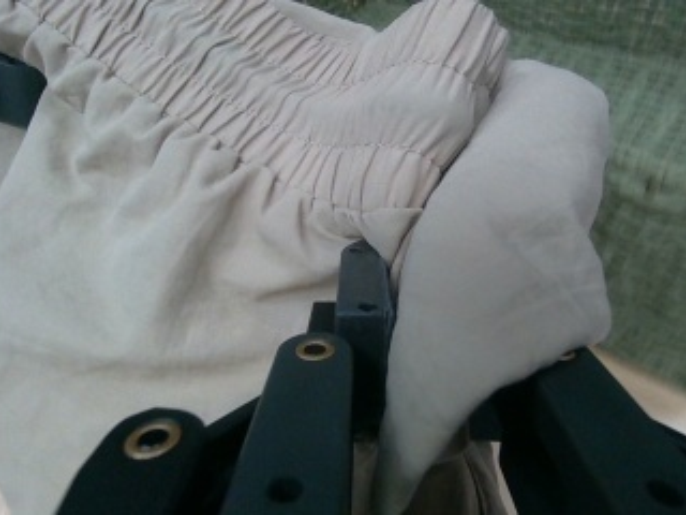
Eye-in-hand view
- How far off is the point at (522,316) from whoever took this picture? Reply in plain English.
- The distance between the lens and the point at (522,316) is 0.072 metres.
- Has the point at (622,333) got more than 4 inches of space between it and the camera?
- yep
